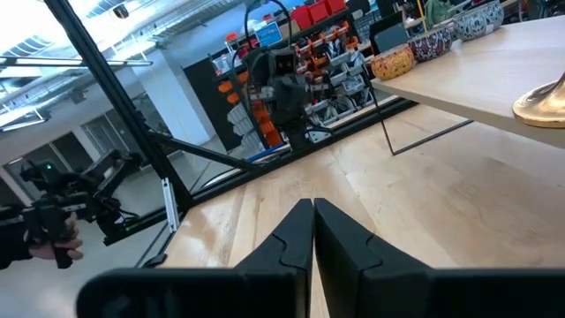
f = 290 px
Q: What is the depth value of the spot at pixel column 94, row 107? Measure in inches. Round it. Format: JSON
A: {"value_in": 181}
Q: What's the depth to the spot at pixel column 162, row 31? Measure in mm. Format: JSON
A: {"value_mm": 4603}
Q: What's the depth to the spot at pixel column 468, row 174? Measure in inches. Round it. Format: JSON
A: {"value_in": 15}
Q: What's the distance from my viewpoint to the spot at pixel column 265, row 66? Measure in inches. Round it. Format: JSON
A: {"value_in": 24}
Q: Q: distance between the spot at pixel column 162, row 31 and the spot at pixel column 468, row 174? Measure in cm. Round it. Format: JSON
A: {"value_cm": 521}
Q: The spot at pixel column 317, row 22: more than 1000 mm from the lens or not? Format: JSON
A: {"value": true}
